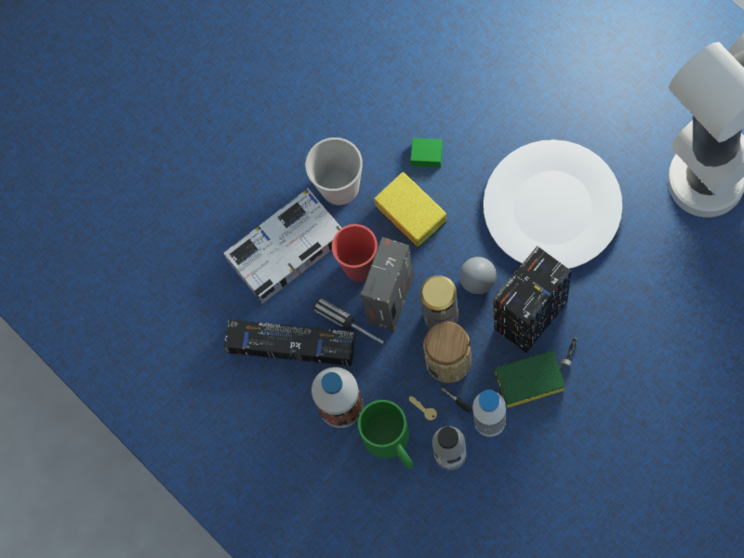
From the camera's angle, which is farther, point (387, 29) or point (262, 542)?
point (387, 29)

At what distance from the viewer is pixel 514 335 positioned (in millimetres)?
2584

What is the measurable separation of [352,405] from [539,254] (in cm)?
35.2

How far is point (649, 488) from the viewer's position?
2.556m

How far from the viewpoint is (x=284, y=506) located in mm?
2588

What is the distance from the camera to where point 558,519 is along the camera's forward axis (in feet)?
8.373

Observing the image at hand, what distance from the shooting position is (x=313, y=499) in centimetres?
258.7

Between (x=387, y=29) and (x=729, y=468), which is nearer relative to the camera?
(x=729, y=468)

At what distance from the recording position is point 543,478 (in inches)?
101.25

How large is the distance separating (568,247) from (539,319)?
0.590 ft

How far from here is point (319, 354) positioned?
2.614 meters

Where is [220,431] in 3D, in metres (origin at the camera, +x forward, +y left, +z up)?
(2.629, 0.230, -0.231)

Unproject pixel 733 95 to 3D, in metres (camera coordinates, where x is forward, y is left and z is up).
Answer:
(2.248, -0.470, 0.239)

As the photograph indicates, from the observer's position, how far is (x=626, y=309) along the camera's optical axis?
2639 millimetres

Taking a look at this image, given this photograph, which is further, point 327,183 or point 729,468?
point 327,183

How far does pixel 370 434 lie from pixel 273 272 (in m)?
0.292

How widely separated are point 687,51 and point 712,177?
1.025 ft
